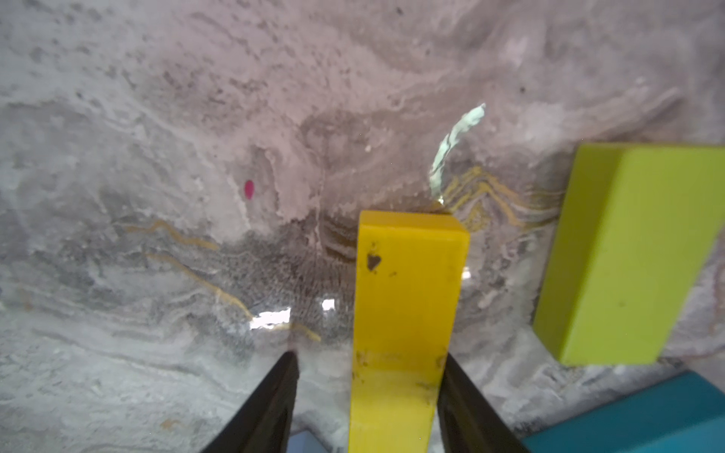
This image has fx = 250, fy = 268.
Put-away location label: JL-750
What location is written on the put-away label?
The put-away label gives the location JL-750.
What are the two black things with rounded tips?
The gripper's fingers
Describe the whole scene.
A robot's or hand-held gripper's dark fingertips are on either side of a long yellow block, over a grey, marbled surface with tan streaks. A yellow-green block sits to the right, with a teal object in the lower right corner and part of a bluish object at the bottom edge. The picture is a little blurry, and bright reflections show on the shiny surface.
Can you tell me which is farther away, the point at (370, 83) or the point at (149, 403)?
the point at (149, 403)
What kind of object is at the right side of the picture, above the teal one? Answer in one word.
Block
Estimate the distance between the camera and the table @ (157, 117).
69 mm
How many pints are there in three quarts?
There are six pints in three quarts.
From the camera, how far is the lime bar @ (628, 255)?
66 mm
